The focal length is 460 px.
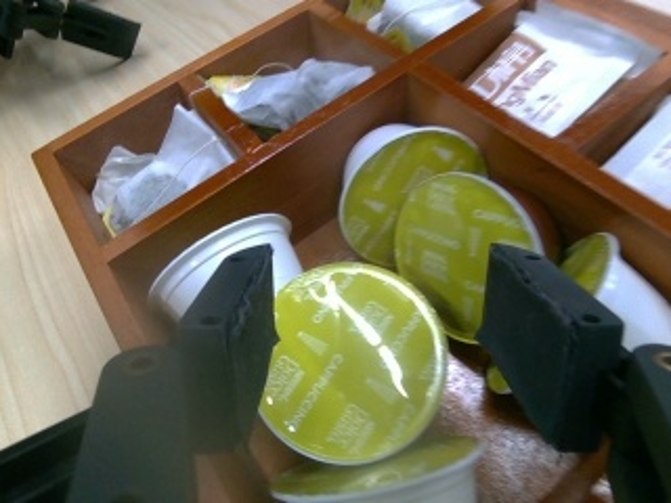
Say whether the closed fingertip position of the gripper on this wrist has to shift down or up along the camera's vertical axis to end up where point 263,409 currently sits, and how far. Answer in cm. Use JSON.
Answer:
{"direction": "down", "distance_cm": 3.4}

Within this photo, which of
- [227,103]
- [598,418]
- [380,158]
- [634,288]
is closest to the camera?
[598,418]

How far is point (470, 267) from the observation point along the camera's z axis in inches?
5.25

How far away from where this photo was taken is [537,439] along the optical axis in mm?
136

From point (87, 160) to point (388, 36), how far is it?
132 millimetres

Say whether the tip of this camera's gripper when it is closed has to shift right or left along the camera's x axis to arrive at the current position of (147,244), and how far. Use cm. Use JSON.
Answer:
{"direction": "left", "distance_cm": 6.8}

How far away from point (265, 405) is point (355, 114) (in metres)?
0.10

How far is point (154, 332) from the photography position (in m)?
0.13

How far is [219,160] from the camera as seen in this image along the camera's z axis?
0.16m

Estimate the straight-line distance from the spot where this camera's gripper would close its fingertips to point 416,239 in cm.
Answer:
4.2

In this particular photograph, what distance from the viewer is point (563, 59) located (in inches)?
6.55

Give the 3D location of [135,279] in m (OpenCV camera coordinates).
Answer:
(-0.063, 0.009, 0.145)

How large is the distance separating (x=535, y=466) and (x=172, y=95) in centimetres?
18.4

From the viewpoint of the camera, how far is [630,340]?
0.11 metres

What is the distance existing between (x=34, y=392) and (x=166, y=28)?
0.24m

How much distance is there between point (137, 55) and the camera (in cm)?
29.2

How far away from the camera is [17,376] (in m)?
0.18

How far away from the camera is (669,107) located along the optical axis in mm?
137

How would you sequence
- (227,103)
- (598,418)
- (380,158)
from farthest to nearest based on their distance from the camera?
(227,103)
(380,158)
(598,418)

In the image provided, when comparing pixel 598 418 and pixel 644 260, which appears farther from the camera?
pixel 644 260

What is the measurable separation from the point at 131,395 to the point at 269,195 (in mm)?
106

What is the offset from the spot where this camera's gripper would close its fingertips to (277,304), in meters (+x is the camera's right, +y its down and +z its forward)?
(-0.026, 0.009, 0.016)

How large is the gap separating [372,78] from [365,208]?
0.05m

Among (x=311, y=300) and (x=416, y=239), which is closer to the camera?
(x=311, y=300)

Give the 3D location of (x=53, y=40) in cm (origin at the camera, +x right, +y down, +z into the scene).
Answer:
(-19.5, -14.6, 31.5)

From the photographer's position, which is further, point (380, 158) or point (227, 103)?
point (227, 103)

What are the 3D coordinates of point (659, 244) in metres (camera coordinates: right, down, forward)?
(0.083, -0.002, 0.114)
